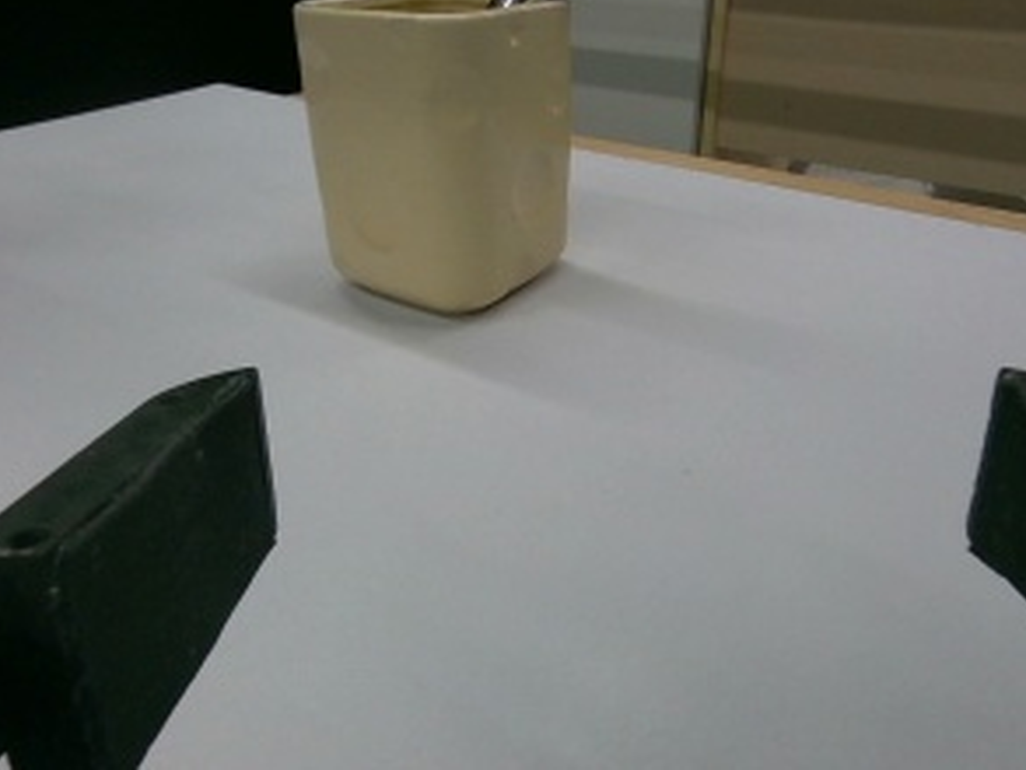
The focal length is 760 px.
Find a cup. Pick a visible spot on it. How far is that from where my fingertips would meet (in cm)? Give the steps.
Where the fingertips would meet: at (612, 393), depth ≈ 11.2 cm
Cup: at (435, 141), depth ≈ 25.6 cm
Ahead = object depth - fingertip depth = 25.6 - 11.2 = 14.4 cm
Right of the fingertips ≈ -4.8 cm
Down from the fingertips ≈ -7.6 cm
Total distance = √(ahead² + right² + down²) = √(14.4² + (-4.8)² + (-7.6)²) = 17.0 cm
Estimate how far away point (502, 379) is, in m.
0.261
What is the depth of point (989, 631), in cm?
17.0
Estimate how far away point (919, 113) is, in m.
1.316
